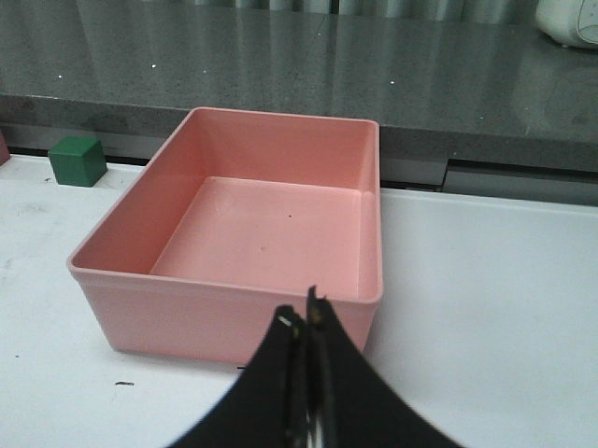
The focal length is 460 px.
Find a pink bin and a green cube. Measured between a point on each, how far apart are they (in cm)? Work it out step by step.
Pink bin: at (254, 207), depth ≈ 58.8 cm
Green cube: at (78, 161), depth ≈ 59.9 cm
Offset across the image ≈ 23.6 cm
Depth offset = 59.9 − 58.8 = 1.1 cm
Distance = √(offset across the image² + depth offset²) = √(23.6² + 1.1²) = 23.6 cm
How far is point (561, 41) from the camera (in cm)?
88.7
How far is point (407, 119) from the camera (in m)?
0.609
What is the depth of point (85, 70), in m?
0.720
